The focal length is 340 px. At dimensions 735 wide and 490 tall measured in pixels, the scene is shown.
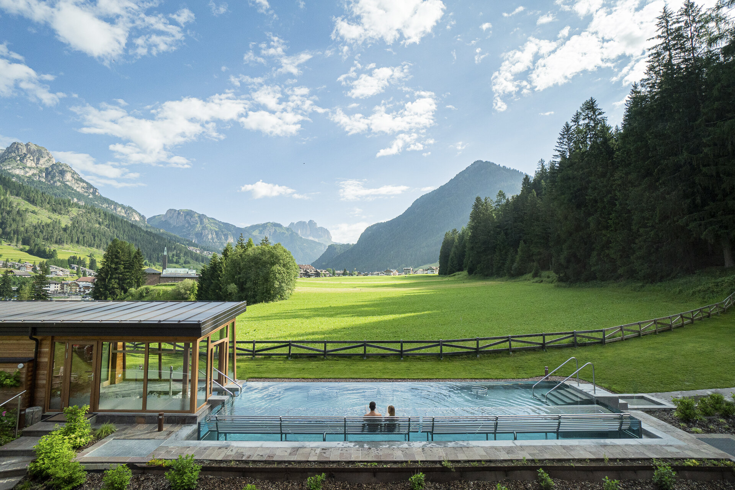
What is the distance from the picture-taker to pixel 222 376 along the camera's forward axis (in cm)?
1488

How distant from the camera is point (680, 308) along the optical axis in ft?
94.2

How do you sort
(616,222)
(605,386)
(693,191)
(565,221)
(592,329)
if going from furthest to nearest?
(565,221), (616,222), (693,191), (592,329), (605,386)

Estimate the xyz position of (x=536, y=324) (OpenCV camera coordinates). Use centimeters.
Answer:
(1411, 666, 2800)

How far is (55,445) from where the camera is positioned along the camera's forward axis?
8438mm

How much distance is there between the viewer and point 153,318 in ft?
39.5

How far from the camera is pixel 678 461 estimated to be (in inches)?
338

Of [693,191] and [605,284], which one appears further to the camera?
[605,284]

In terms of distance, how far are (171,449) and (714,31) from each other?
52.5 m

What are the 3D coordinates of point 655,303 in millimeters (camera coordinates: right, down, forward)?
(27600, 5656, 32250)

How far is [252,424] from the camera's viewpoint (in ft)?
34.9

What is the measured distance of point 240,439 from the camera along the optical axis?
1070 cm

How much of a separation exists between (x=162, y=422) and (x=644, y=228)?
4952 cm

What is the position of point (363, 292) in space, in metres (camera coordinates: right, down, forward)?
(-0.79, 10.42, 73.19)

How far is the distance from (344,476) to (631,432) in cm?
928

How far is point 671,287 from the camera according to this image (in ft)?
116

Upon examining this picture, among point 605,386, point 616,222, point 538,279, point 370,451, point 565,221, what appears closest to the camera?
point 370,451

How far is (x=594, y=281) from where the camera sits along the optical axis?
4972 centimetres

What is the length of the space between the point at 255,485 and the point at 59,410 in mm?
8746

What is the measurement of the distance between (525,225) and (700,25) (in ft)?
152

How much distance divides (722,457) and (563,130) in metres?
69.0

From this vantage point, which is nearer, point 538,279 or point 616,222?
point 616,222

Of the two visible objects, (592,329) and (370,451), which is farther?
(592,329)
